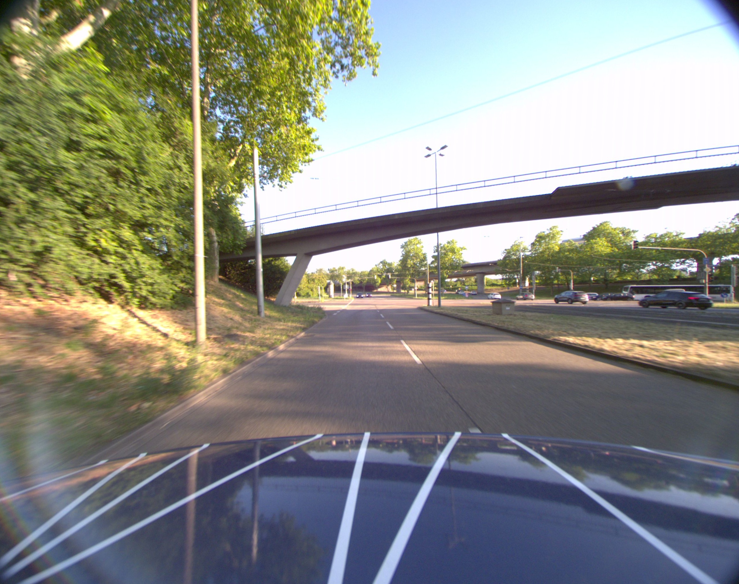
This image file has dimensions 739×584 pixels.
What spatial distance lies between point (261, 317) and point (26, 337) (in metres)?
8.31

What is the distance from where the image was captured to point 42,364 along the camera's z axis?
14.6 feet

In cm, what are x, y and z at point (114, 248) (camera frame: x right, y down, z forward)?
(-688, -115, 720)

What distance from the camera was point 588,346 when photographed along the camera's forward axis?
286 inches

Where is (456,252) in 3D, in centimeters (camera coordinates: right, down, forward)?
(2346, -1070, 7296)

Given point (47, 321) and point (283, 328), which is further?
point (283, 328)

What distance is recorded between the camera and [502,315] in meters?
15.8

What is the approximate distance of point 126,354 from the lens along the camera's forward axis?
572cm

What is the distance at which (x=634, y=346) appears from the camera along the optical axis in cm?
736

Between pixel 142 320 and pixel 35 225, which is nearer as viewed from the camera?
pixel 35 225

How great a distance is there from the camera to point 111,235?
6606 mm

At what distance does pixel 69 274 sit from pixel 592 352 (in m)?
11.9

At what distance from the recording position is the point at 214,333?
28.6 ft

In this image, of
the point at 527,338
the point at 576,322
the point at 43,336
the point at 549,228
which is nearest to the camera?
the point at 43,336

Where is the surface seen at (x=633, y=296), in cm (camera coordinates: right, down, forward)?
(4922, 83, 5034)

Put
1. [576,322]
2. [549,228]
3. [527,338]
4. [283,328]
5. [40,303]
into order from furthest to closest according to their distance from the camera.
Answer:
1. [549,228]
2. [576,322]
3. [283,328]
4. [527,338]
5. [40,303]

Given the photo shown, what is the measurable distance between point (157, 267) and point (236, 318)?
4.20m

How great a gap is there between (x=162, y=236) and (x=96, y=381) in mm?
4546

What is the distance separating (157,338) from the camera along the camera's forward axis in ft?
22.5

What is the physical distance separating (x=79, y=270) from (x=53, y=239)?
2.66 feet

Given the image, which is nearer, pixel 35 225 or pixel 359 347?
pixel 35 225

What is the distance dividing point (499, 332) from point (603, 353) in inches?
156

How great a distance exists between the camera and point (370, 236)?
59.6ft
